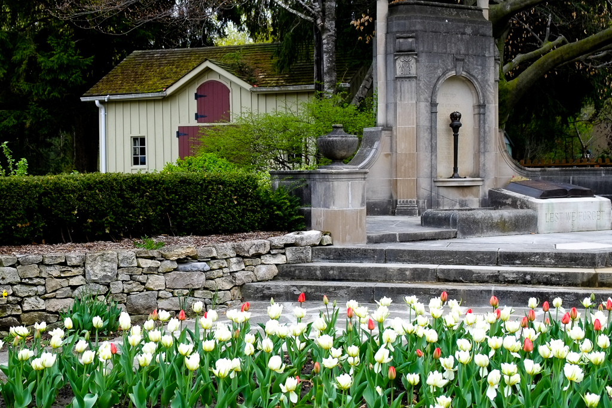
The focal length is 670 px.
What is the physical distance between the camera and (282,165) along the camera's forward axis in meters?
13.5

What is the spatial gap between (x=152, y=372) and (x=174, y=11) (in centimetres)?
1535

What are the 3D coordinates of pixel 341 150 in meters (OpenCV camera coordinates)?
(0.50, -0.76, 9.41)

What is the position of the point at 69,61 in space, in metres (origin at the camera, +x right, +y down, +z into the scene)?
(-7.88, -4.74, 22.19)

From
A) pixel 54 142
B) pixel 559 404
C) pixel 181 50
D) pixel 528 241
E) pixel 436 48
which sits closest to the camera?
pixel 559 404

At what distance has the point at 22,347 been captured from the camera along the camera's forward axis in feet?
12.3

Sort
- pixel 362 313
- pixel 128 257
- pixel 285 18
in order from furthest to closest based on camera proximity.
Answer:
1. pixel 285 18
2. pixel 128 257
3. pixel 362 313

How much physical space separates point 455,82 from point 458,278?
571cm

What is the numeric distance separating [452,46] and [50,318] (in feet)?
28.2

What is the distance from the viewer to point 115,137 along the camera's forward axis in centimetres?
2139

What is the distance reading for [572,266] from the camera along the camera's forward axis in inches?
312

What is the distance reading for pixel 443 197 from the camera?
12359 millimetres

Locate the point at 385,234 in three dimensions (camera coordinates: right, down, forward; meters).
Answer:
(1.11, 0.43, 9.29)

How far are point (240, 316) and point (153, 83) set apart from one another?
18133 millimetres

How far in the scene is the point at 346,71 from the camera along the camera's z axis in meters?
18.7

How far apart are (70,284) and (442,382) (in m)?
4.78

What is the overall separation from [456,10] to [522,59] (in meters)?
4.80

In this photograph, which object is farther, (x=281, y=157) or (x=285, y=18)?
(x=285, y=18)

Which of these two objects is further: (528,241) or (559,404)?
(528,241)

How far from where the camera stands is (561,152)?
26.6 meters

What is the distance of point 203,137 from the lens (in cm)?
1509

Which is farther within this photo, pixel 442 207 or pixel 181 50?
pixel 181 50

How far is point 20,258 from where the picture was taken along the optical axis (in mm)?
6605
